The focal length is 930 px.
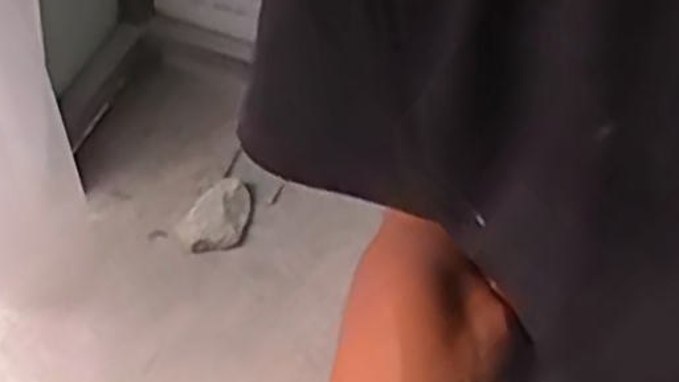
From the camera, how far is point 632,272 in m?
0.289

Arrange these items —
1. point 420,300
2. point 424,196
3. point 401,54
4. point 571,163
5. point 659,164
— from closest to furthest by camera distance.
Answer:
point 659,164
point 571,163
point 401,54
point 424,196
point 420,300

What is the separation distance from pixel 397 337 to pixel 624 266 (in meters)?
0.148

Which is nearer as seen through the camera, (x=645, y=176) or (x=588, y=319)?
(x=645, y=176)

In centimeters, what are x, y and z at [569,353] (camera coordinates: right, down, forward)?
(8.4, 6.0, 35.5)

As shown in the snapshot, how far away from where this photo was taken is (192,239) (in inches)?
68.29

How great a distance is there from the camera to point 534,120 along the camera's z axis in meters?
0.277

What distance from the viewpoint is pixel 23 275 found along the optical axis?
51.59 inches

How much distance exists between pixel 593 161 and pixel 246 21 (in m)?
1.580

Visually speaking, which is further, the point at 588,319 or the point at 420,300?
the point at 420,300

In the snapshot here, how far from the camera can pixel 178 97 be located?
6.726 ft

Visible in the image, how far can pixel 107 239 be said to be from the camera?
5.559 feet

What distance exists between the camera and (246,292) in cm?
170.7

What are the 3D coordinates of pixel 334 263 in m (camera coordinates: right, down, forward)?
(-0.012, 0.138, 1.772)

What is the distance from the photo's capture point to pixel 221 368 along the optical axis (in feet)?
5.264

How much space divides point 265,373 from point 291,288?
18.2cm

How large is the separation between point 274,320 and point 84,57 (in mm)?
629

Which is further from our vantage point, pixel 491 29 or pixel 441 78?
pixel 441 78

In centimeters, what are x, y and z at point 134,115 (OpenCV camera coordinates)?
(-44.6, -16.5, 199.3)

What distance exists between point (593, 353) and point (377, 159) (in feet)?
0.348

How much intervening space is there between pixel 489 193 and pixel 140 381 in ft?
4.405

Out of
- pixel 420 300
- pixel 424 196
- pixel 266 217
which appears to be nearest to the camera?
pixel 424 196

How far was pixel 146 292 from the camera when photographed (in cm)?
165.5
